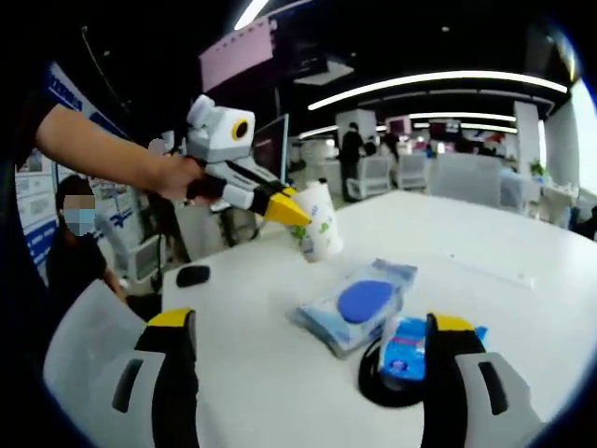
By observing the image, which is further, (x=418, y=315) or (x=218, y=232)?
(x=218, y=232)

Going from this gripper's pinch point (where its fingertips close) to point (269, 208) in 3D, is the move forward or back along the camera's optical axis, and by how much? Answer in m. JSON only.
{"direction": "forward", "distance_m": 0.077}

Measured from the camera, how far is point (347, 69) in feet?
8.066

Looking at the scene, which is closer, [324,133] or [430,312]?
[430,312]

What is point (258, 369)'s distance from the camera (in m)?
0.207

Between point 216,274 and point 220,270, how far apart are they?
0.075ft

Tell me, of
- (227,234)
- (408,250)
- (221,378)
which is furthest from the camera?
(227,234)

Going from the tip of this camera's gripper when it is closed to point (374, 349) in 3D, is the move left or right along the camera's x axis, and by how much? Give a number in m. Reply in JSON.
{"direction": "right", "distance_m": 0.077}

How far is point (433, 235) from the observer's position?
0.489m

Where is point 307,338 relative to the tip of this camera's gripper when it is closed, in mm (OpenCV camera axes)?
(-12, 106, 127)

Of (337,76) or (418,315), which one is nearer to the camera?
(418,315)

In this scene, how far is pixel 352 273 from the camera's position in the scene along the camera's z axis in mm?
396

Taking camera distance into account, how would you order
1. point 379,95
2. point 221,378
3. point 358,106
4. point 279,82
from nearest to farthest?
point 221,378 < point 279,82 < point 379,95 < point 358,106

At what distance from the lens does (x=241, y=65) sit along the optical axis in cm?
52.6

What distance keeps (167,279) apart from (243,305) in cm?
28.9

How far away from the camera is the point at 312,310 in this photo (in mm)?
287

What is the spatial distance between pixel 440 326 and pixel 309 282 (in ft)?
1.069

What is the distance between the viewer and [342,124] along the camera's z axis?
16.305ft

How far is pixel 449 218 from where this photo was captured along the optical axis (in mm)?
582

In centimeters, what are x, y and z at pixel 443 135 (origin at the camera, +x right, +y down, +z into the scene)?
(222.3, -149.7, 242.7)

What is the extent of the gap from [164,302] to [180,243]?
1.667 meters

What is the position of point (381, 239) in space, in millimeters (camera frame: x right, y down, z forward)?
(204, 34, 518)

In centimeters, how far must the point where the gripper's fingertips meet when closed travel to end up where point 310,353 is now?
15.3

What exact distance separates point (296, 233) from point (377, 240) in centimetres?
35.2

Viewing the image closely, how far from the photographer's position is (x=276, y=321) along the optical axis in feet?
0.964

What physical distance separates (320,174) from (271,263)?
4877mm

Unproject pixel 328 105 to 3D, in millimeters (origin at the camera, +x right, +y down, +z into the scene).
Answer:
(584, -3380, 4762)
